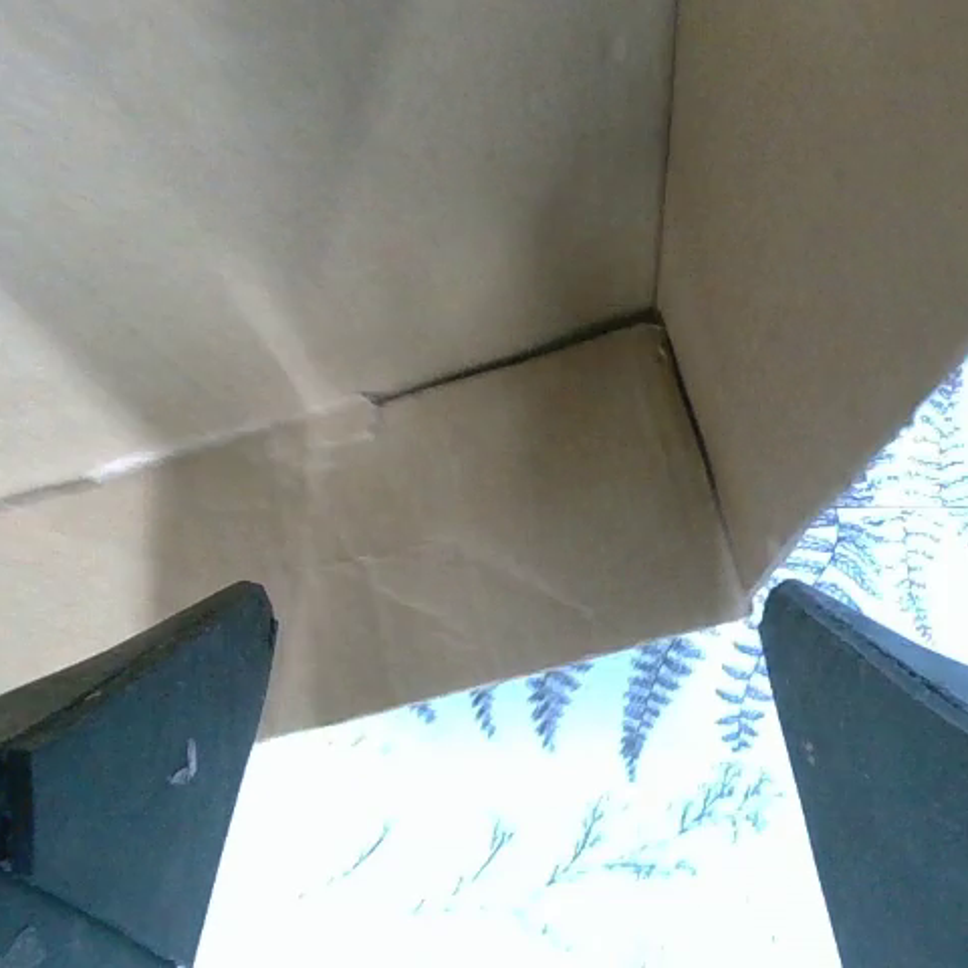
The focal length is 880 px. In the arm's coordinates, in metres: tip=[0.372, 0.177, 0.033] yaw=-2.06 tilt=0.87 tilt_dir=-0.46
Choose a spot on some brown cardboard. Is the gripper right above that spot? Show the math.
Brown cardboard: pixel (472, 525)
Where the gripper would land: (522, 585)
Error right in the image ≈ -0.010 m
Error up in the image ≈ 0.012 m
Image right, in the arm's axes = (cos(yaw), sin(yaw)) = (cos(-2.06), sin(-2.06)) = (-0.470, -0.883)
Image up, in the arm's axes = (-sin(yaw), cos(yaw)) = (0.883, -0.470)
Move = error right · image right + error up · image up = -0.010 · (-0.470, -0.883) + 0.012 · (0.883, -0.470) = (0.015, 0.003) m
Target = tip + move = (0.372, 0.177) + (0.015, 0.003) = (0.387, 0.180) m
Length of the move = √(0.015² + 0.003²) = 0.015 m
Lined up (within 0.02 m)? 0.015 < 0.02, so yes
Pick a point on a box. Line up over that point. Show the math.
Box: pixel (396, 428)
Where the gripper would land: (522, 585)
Error right in the image ≈ -0.026 m
Error up in the image ≈ 0.032 m
Image right, in the arm's axes = (cos(yaw), sin(yaw)) = (cos(-2.06), sin(-2.06)) = (-0.470, -0.883)
Image up, in the arm's axes = (-sin(yaw), cos(yaw)) = (0.883, -0.470)
Move = error right · image right + error up · image up = -0.026 · (-0.470, -0.883) + 0.032 · (0.883, -0.470) = (0.040, 0.008) m
Target = tip + move = (0.372, 0.177) + (0.040, 0.008) = (0.412, 0.185) m
Length of the move = √(0.040² + 0.008²) = 0.041 m
Lined up before the move (within 0.02 m)? 0.041 ≥ 0.02, so no
